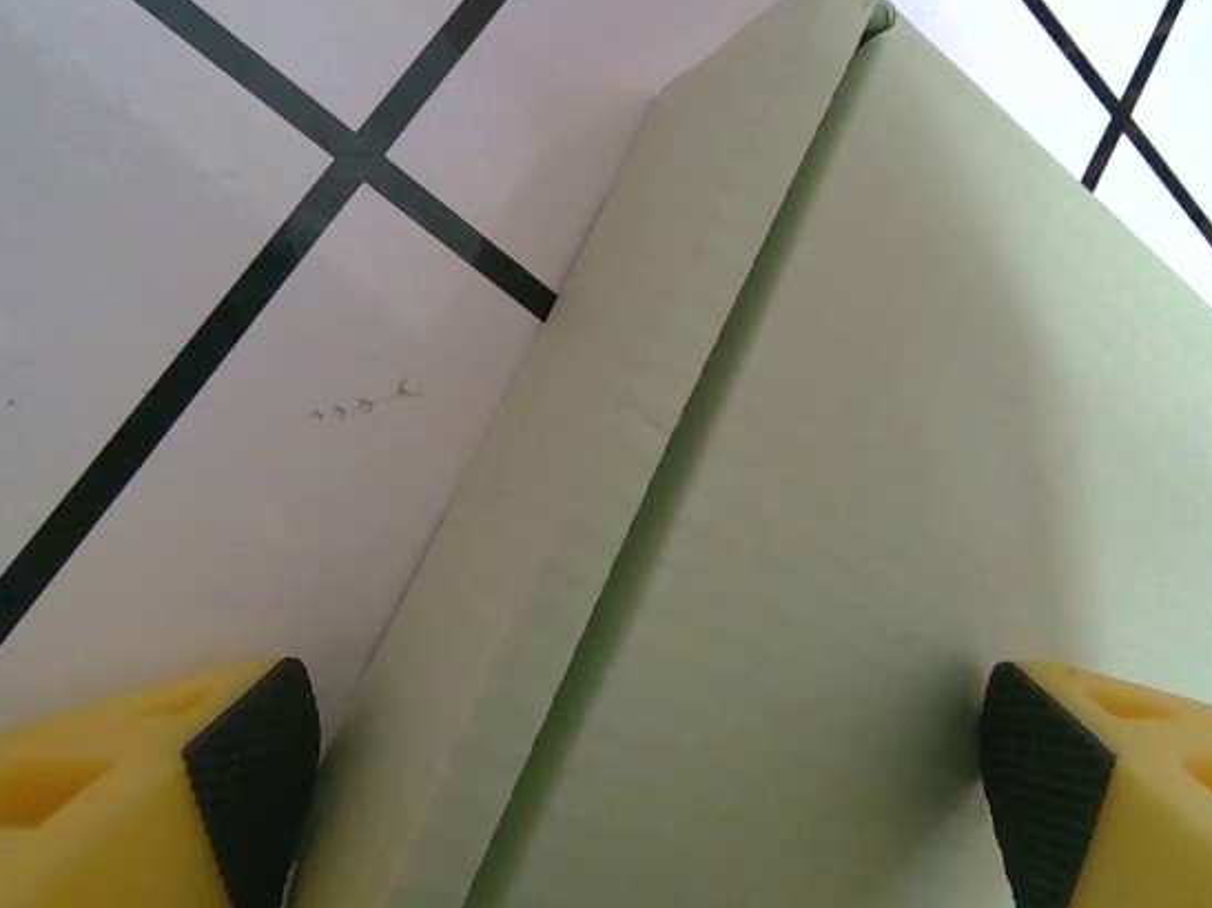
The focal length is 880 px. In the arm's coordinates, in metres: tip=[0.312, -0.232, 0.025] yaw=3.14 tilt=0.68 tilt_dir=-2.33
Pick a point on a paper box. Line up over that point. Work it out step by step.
Paper box: at (927, 468)
Going straight down, the gripper lands at: (647, 702)
Offset right in the image: about 0.025 m
Offset up in the image: about 0.025 m
Image right, in the arm's axes = (cos(yaw), sin(yaw)) = (cos(3.14), sin(3.14)) = (-1.000, 0.002)
Image up, in the arm's axes = (-sin(yaw), cos(yaw)) = (-0.002, -1.000)
Move = offset right * image right + offset up * image up = 0.025 * (-1.000, 0.002) + 0.025 * (-0.002, -1.000) = (-0.025, -0.025) m
Target = tip + move = (0.312, -0.232) + (-0.025, -0.025) = (0.287, -0.257) m
Length of the move = sqrt((-0.025)^2 + (-0.025)^2) = 0.035 m
Lined up already (within 0.02 m)? 0.035 >= 0.02, so no
